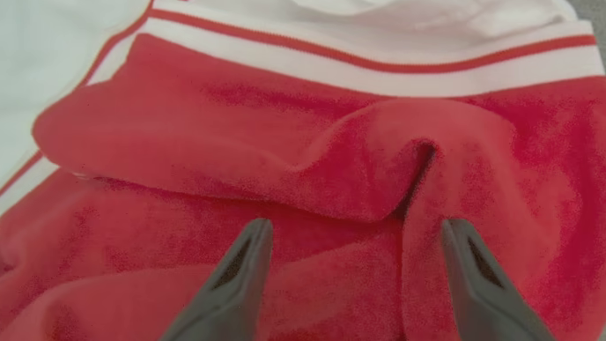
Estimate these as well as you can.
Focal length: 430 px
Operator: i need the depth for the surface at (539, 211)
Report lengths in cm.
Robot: about 12.0 centimeters
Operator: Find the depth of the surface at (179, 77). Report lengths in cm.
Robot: about 14.8 centimeters
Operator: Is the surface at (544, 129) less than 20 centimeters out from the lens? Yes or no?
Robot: yes
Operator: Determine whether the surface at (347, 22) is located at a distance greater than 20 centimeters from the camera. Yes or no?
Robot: no
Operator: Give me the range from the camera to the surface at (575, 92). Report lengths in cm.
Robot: about 12.7 centimeters
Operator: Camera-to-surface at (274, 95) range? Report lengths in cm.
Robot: about 14.1 centimeters
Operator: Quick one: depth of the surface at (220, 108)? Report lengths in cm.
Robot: about 14.4 centimeters
